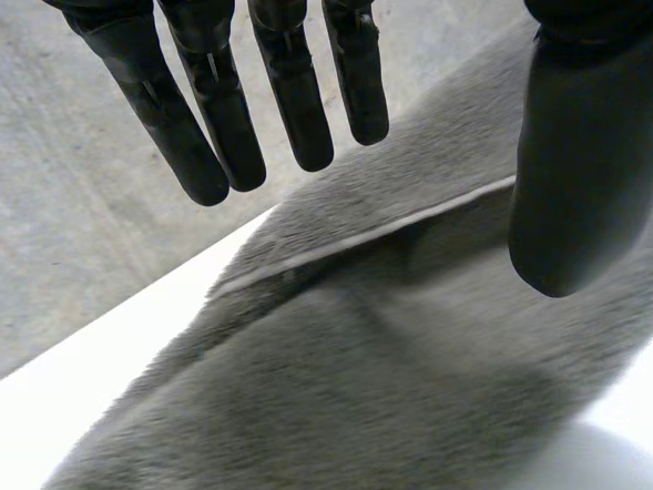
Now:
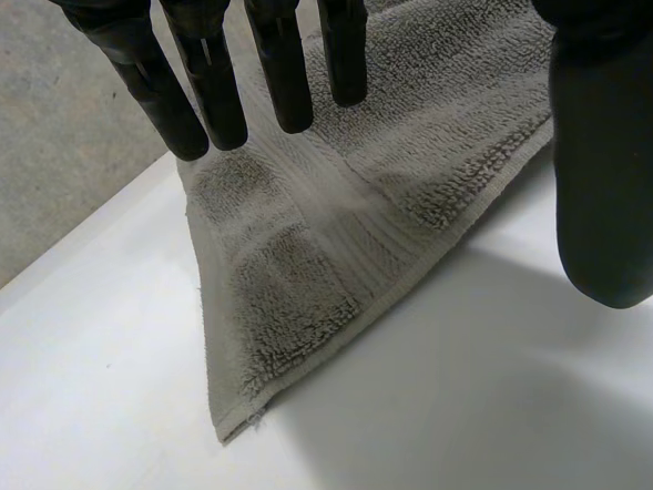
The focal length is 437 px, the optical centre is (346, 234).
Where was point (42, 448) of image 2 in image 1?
out of view
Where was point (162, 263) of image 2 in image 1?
out of view
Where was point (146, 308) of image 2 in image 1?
out of view
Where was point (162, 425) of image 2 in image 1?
out of view
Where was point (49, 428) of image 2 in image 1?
out of view
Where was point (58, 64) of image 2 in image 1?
out of view
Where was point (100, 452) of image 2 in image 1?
out of view
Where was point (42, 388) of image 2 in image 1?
out of view
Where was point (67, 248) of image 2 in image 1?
out of view
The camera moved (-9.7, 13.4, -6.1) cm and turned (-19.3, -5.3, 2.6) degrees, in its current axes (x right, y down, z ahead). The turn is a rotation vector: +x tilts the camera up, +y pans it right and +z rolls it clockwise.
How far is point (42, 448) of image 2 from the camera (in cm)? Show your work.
Same point in image 1: out of view, so can't triangulate
Depth ≈ 20.8 cm
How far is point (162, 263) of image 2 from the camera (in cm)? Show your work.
Same point in image 1: out of view, so can't triangulate
Depth ≈ 30.1 cm
